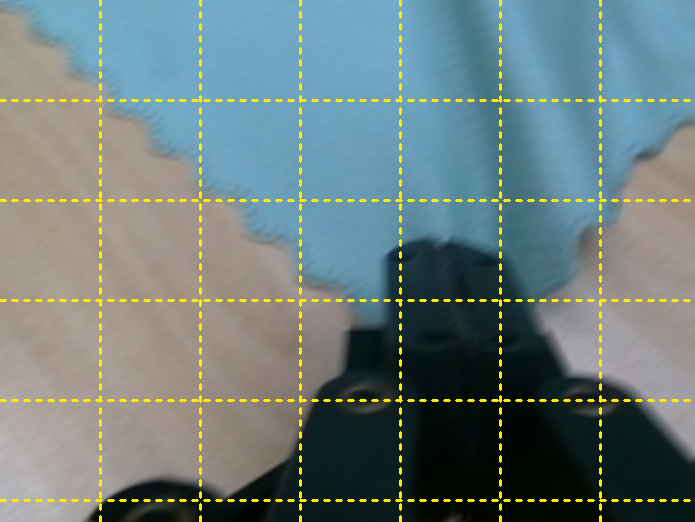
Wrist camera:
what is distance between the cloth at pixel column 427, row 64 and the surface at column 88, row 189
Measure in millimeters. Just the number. 74
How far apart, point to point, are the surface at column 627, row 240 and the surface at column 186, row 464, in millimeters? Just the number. 90
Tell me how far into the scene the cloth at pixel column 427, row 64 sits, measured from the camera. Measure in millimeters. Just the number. 141
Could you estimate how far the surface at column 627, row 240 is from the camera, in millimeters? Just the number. 123
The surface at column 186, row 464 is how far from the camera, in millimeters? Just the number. 104
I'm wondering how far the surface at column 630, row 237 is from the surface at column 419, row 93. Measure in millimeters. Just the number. 52
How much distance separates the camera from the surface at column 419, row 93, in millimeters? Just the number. 138
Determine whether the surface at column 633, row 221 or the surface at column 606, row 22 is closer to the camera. surface at column 633, row 221
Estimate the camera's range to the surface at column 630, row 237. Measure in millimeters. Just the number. 123
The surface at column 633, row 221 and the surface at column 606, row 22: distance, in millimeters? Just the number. 54
